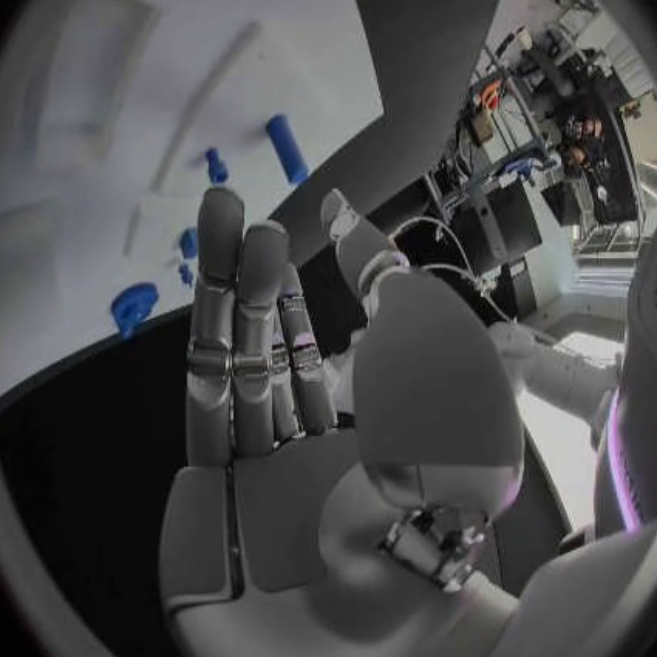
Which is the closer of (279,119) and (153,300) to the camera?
(279,119)

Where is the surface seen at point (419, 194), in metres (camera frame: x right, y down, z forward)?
(0.541, -0.638, 1.051)

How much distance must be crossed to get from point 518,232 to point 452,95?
0.96 metres

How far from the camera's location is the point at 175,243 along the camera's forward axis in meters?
0.17

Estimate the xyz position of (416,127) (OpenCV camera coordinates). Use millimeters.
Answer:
(129, -238, 232)

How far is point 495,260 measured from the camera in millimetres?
869

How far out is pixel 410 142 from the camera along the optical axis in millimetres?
275

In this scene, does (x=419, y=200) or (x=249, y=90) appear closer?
(x=249, y=90)

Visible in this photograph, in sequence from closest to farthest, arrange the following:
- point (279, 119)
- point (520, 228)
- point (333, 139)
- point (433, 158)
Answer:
point (279, 119), point (333, 139), point (433, 158), point (520, 228)

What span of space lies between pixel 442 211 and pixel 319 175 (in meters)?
0.96

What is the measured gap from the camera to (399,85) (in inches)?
5.57

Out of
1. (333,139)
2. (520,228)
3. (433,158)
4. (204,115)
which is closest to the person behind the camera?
(204,115)

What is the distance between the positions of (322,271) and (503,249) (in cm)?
142.5

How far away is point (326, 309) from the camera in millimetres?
1721

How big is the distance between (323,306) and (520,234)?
4.615ft

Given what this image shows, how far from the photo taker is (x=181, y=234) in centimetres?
16.3

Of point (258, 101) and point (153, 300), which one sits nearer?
point (258, 101)

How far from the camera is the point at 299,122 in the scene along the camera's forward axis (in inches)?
5.25

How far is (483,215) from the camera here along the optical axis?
0.83 metres

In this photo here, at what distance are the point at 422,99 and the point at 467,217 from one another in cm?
102.0

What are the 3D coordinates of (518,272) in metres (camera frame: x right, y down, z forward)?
(2.738, -0.599, 2.167)

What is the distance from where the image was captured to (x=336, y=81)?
10.9 cm

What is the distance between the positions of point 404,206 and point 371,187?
88.1 cm
